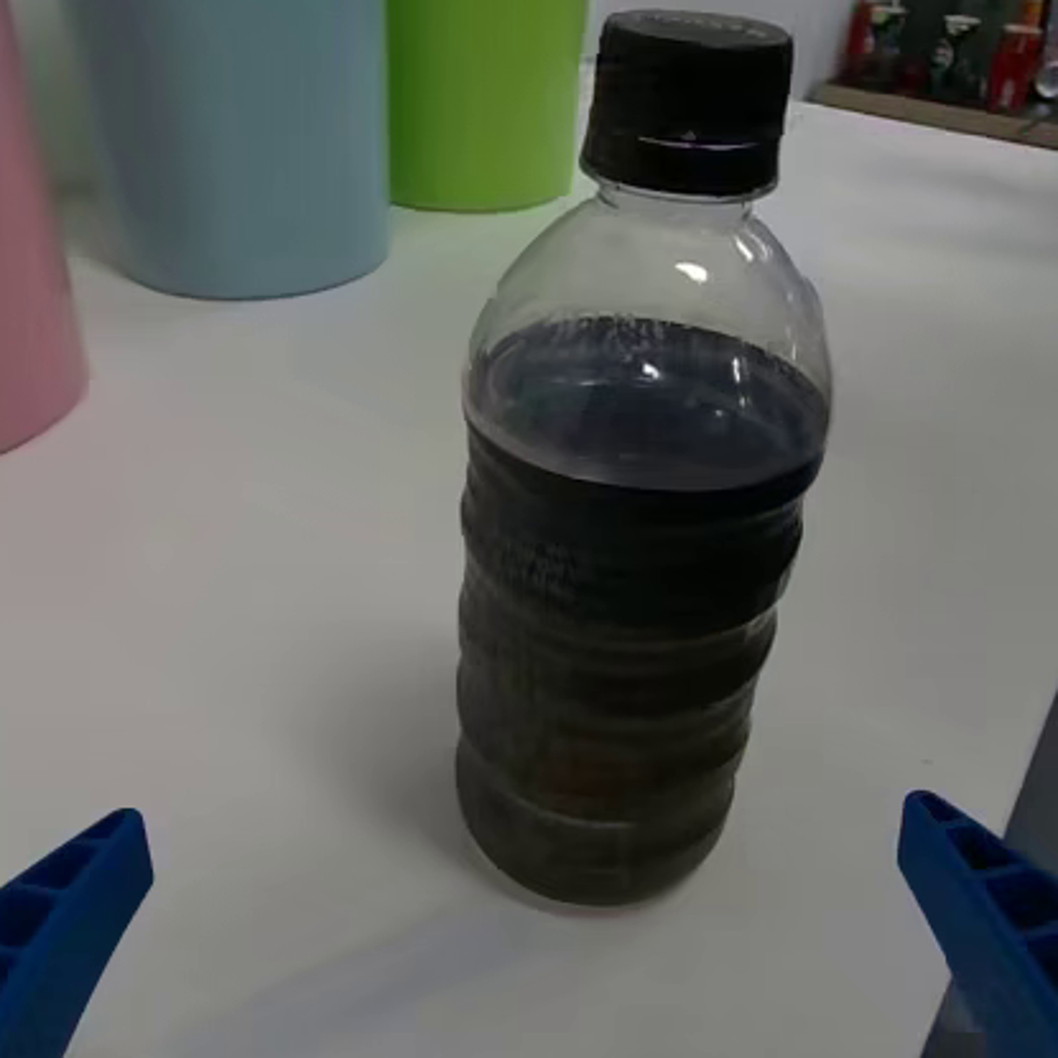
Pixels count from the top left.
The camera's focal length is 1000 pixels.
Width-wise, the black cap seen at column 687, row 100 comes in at 0.029 m.
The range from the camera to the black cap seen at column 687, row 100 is 0.145 m.
